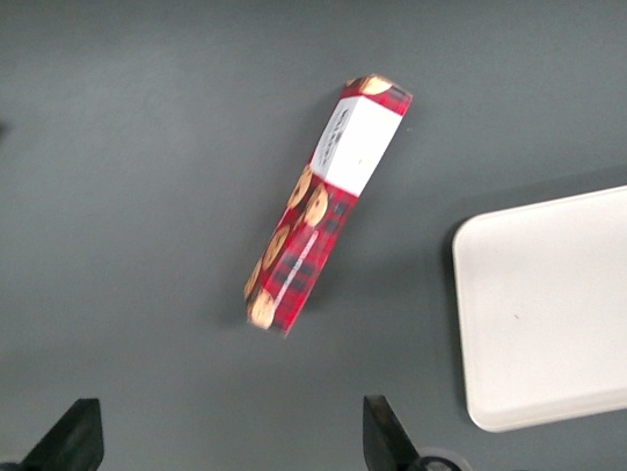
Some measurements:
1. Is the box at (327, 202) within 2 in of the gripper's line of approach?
No.
